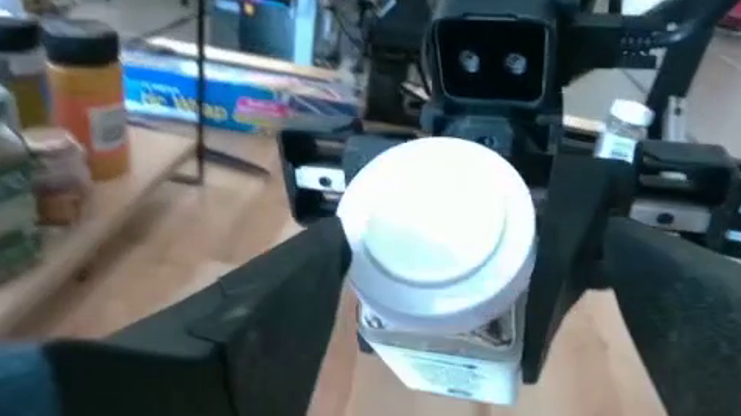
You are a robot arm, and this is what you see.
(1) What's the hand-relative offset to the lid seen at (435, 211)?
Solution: 0.007 m to the left, then 0.008 m up, then 0.002 m back.
